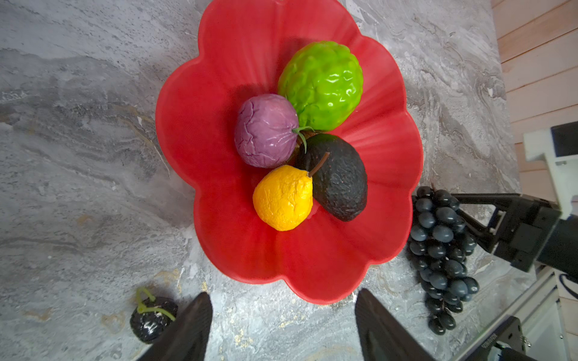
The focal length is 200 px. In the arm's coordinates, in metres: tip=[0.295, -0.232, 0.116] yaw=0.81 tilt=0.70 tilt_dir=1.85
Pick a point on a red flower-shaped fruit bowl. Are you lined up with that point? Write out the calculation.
Red flower-shaped fruit bowl: at (322, 256)
Going straight down, the gripper lands at: (250, 271)
Offset right in the image ≈ 0.075 m
Offset up in the image ≈ 0.000 m
Image right, in the arm's axes = (cos(yaw), sin(yaw)) = (cos(0.81), sin(0.81)) = (0.689, 0.724)
Image up, in the arm's axes = (-sin(yaw), cos(yaw)) = (-0.724, 0.689)
Move = offset right · image right + offset up · image up = 0.075 · (0.689, 0.724) + 0.000 · (-0.724, 0.689) = (0.052, 0.054) m
Target = tip + move = (0.295, -0.232) + (0.052, 0.054) = (0.347, -0.178) m
Distance to move = √(0.052² + 0.054²) = 0.075 m
Lined up (within 0.02 m)? 0.075 ≥ 0.02, so no
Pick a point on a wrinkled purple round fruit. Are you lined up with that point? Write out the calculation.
Wrinkled purple round fruit: at (268, 121)
Going straight down, the gripper lands at: (250, 271)
Offset right in the image ≈ 0.010 m
Offset up in the image ≈ 0.103 m
Image right, in the arm's axes = (cos(yaw), sin(yaw)) = (cos(0.81), sin(0.81)) = (0.689, 0.724)
Image up, in the arm's axes = (-sin(yaw), cos(yaw)) = (-0.724, 0.689)
Move = offset right · image right + offset up · image up = 0.010 · (0.689, 0.724) + 0.103 · (-0.724, 0.689) = (-0.068, 0.078) m
Target = tip + move = (0.295, -0.232) + (-0.068, 0.078) = (0.227, -0.154) m
Distance to move = √((-0.068)² + 0.078²) = 0.103 m
Lined up (within 0.02 m)? 0.103 ≥ 0.02, so no
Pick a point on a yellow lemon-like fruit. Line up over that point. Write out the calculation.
Yellow lemon-like fruit: at (284, 192)
Going straight down, the gripper lands at: (250, 271)
Offset right in the image ≈ 0.025 m
Offset up in the image ≈ 0.054 m
Image right, in the arm's axes = (cos(yaw), sin(yaw)) = (cos(0.81), sin(0.81)) = (0.689, 0.724)
Image up, in the arm's axes = (-sin(yaw), cos(yaw)) = (-0.724, 0.689)
Move = offset right · image right + offset up · image up = 0.025 · (0.689, 0.724) + 0.054 · (-0.724, 0.689) = (-0.022, 0.055) m
Target = tip + move = (0.295, -0.232) + (-0.022, 0.055) = (0.273, -0.177) m
Distance to move = √((-0.022)² + 0.055²) = 0.059 m
Lined up already (within 0.02 m)? 0.059 ≥ 0.02, so no
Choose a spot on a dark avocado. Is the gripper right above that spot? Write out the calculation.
Dark avocado: at (340, 179)
Going straight down, the gripper lands at: (250, 271)
Offset right in the image ≈ 0.077 m
Offset up in the image ≈ 0.065 m
Image right, in the arm's axes = (cos(yaw), sin(yaw)) = (cos(0.81), sin(0.81)) = (0.689, 0.724)
Image up, in the arm's axes = (-sin(yaw), cos(yaw)) = (-0.724, 0.689)
Move = offset right · image right + offset up · image up = 0.077 · (0.689, 0.724) + 0.065 · (-0.724, 0.689) = (0.006, 0.101) m
Target = tip + move = (0.295, -0.232) + (0.006, 0.101) = (0.301, -0.131) m
Distance to move = √(0.006² + 0.101²) = 0.101 m
Lined up (within 0.02 m)? 0.101 ≥ 0.02, so no
